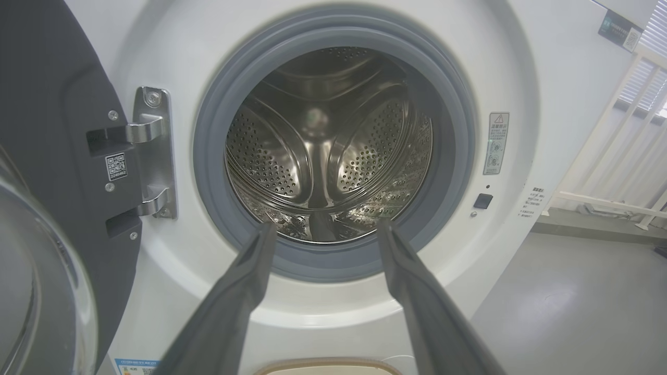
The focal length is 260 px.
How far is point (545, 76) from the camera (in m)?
0.258
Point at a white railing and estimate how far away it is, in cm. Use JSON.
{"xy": [601, 181], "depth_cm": 131.3}
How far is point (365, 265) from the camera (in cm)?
37.0
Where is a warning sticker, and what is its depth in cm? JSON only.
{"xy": [498, 117], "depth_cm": 28.9}
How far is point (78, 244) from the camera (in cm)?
17.1
